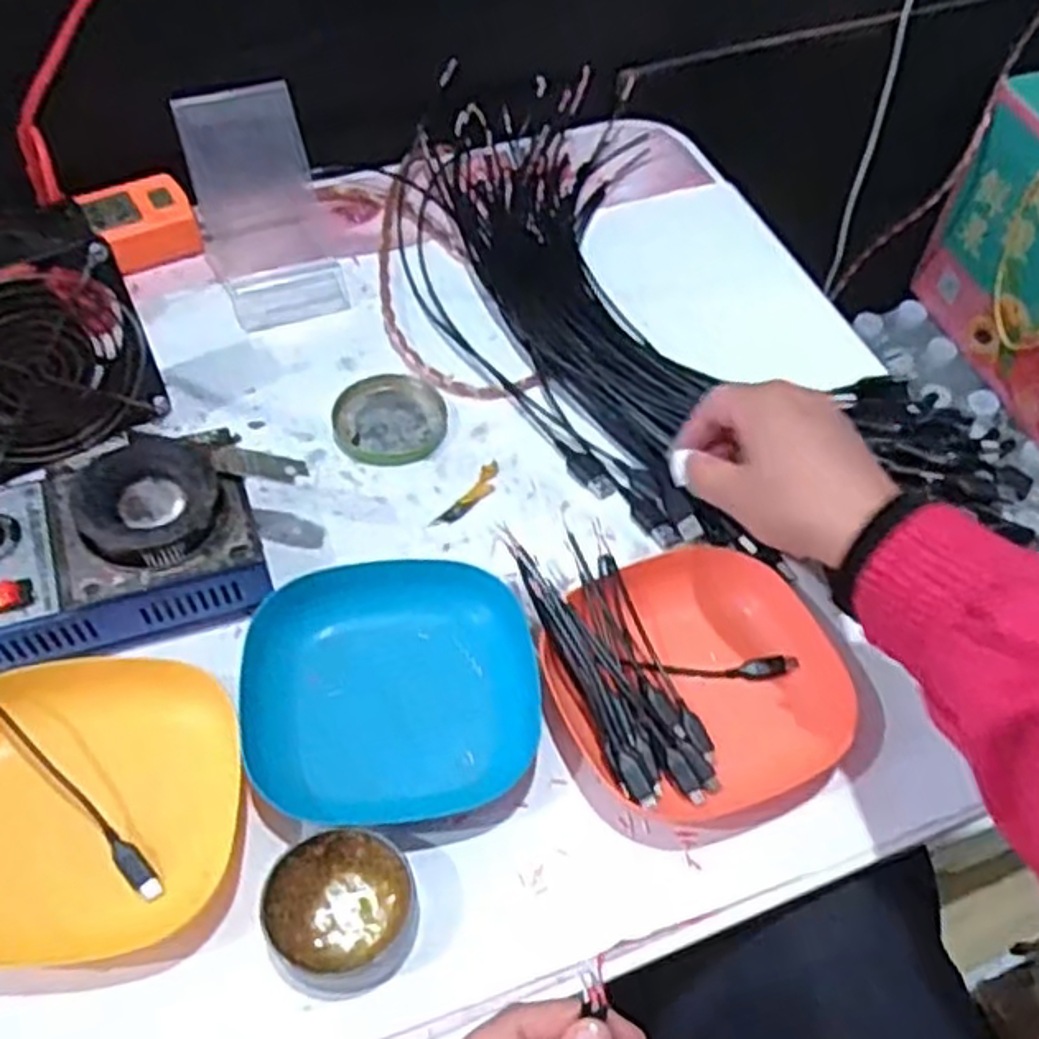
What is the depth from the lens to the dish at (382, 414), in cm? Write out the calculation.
Edge pixels: (330, 420), (448, 420)
Physical size across the view ≈ 7.1 cm
Size in pixels = 448 − 330 = 118 px
Focal length ≈ 970 px
Distance = focal length × physical size / size in pixels = 970 × 7.1 / 118 = 58.4 cm
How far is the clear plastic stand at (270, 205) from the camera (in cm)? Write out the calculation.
Edge pixels: (225, 89), (292, 323)
Physical size across the view ≈ 15.4 cm
Size in pixels = √((292 − 225)² + (323 − 89)²) = 243 px
Distance = focal length × physical size / size in pixels = 970 × 15.4 / 243 = 61.5 cm
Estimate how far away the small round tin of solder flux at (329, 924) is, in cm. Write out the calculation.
Edge pixels: (338, 828), (338, 997)
Physical size across the view ≈ 7.3 cm
Size in pixels = 997 − 828 = 169 px
Distance = focal length × physical size / size in pixels = 970 × 7.3 / 169 = 41.9 cm
